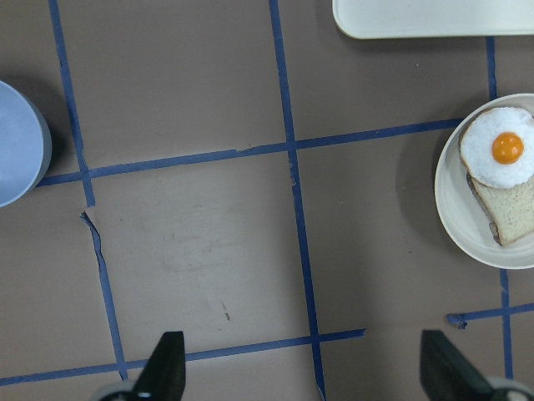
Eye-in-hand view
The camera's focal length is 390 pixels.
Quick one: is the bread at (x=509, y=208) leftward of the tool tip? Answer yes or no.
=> No.
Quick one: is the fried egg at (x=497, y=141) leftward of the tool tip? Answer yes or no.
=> No.
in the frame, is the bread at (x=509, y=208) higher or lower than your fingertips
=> Higher.
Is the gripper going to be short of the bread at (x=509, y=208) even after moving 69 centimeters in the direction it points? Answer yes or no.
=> No.
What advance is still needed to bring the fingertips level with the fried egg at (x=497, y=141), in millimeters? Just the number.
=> 278
